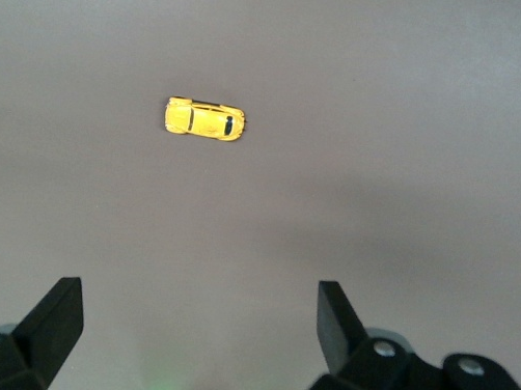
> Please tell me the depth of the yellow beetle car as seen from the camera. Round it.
21 inches.
